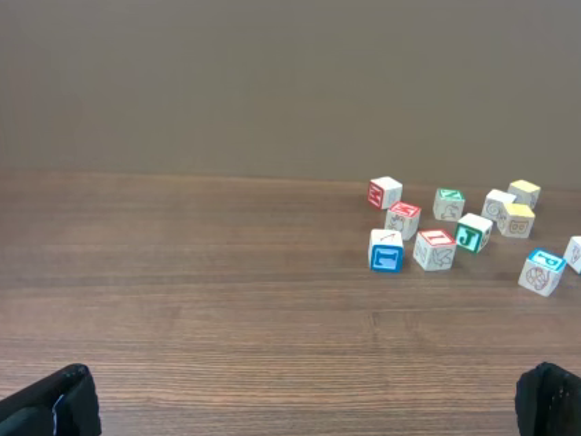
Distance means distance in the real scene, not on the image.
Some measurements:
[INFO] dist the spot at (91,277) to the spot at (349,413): 0.267 meters
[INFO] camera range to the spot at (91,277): 0.418 meters
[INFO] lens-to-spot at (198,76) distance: 0.573 meters
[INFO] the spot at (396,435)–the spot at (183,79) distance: 0.477 meters
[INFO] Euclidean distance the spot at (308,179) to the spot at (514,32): 0.321 meters
